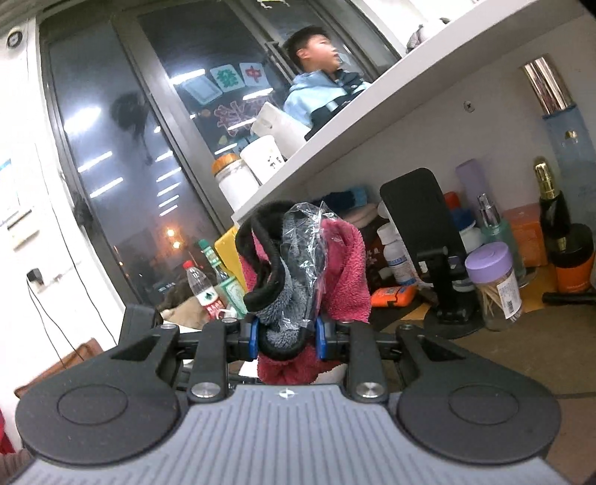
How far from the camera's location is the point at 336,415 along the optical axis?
4.8 centimetres

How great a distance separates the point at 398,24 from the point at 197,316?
2.701 m

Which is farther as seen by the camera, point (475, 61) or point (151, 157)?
point (151, 157)

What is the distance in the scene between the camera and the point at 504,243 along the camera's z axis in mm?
192

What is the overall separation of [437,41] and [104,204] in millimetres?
1223

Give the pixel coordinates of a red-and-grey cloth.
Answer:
[345,274]

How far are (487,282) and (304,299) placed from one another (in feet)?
0.598

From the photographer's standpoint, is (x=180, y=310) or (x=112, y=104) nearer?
(x=180, y=310)

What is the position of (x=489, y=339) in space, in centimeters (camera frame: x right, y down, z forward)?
(18.5, 8.6, 19.6)

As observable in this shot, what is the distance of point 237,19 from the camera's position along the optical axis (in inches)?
53.73

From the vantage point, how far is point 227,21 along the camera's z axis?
1.335 meters

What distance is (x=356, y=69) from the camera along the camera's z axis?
1.677 metres

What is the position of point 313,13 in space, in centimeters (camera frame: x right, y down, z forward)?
(19.5, -180.4, 161.1)

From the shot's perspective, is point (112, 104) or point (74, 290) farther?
point (112, 104)

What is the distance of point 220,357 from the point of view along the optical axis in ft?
0.240

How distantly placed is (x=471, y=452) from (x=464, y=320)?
10.17 inches

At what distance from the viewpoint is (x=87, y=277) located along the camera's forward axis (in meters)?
0.821

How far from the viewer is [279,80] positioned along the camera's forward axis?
1.427 metres
